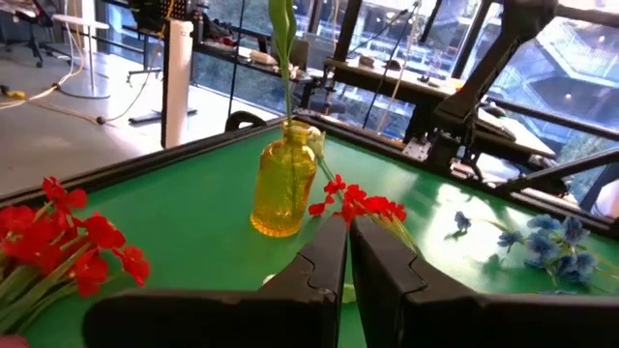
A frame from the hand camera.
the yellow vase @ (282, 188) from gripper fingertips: 24.0cm
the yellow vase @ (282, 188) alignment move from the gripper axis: left: 4.3cm, then down: 7.5cm
